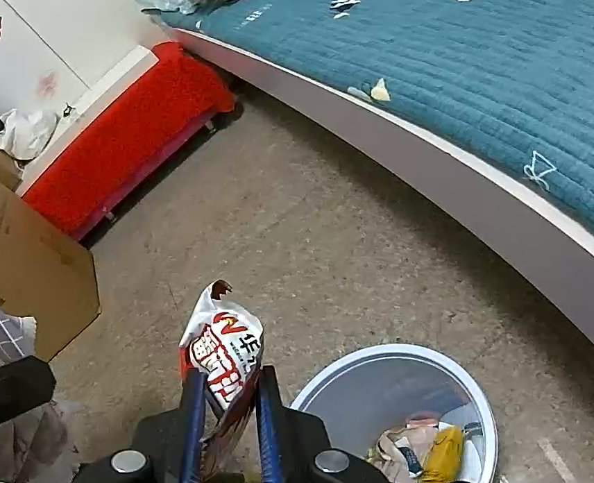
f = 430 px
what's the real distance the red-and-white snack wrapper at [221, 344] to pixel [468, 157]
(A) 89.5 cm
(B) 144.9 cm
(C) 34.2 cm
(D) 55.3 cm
(C)
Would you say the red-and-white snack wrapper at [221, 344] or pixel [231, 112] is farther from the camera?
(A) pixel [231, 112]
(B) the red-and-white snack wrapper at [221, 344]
(A)
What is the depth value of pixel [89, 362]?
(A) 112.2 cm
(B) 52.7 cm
(A)
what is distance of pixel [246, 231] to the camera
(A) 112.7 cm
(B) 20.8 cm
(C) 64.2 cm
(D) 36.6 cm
(A)
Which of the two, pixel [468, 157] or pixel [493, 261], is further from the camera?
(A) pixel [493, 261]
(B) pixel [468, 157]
(A)
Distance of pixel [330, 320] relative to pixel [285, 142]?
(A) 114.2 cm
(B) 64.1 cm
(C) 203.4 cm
(B)
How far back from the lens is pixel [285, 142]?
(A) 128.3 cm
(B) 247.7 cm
(A)
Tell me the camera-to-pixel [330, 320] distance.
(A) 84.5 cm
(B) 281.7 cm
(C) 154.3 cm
(A)
